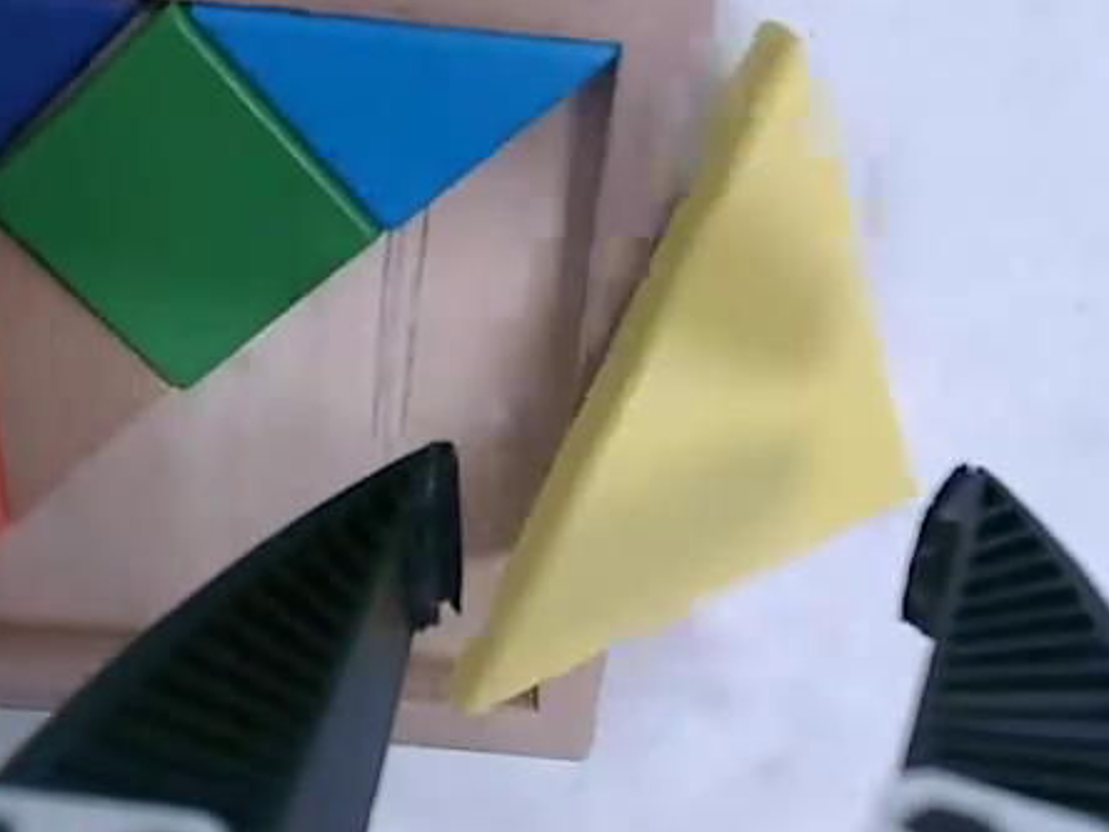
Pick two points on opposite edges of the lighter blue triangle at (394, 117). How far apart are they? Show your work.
Physical span ≈ 2.5 cm
Edge pixels: (384, 225), (404, 24)
Span in the image = √((404 − 384)² + (225 − 24)²) = 202 px
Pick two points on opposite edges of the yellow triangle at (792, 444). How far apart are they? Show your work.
Physical span ≈ 4.8 cm
Edge pixels: (604, 359), (907, 497)
Span in the image = √((907 − 604)² + (497 − 359)²) = 333 px
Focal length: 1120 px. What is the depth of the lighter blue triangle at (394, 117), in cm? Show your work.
Depth = focal length × physical span ÷ span in the image = 1120 × 2.5 ÷ 202 = 13.9 cm
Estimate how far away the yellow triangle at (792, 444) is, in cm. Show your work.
Depth = focal length × physical span ÷ span in the image = 1120 × 4.8 ÷ 333 = 16.1 cm
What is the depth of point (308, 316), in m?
0.149
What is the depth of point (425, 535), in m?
0.119
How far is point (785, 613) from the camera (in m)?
0.170
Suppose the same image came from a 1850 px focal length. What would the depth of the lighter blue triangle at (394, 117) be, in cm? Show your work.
Depth = focal length × physical span ÷ span in the image = 1850 × 2.5 ÷ 202 = 22.9 cm
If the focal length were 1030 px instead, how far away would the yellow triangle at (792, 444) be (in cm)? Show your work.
Depth = focal length × physical span ÷ span in the image = 1030 × 4.8 ÷ 333 = 14.8 cm
